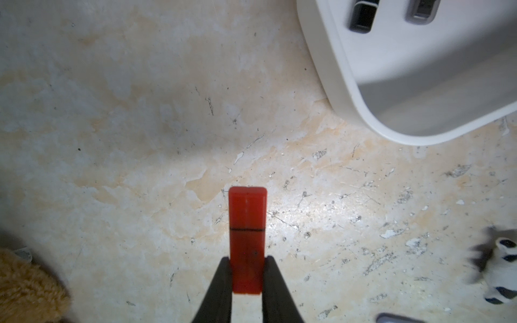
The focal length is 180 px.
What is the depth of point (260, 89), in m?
0.172
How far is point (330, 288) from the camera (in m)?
0.208
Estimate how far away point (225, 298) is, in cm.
6.5
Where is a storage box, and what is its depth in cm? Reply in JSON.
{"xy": [335, 70], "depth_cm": 11.3}
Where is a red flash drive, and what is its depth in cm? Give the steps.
Position in the image: (246, 212)
Edges: (245, 293), (247, 187)
Apparent span = sqrt((247 - 245)^2 + (293 - 187)^2) = 106 px
Physical span ≈ 4.7 cm
Distance = focal length * physical span / apparent span = 180 * 4.7 / 106 = 8.0 cm
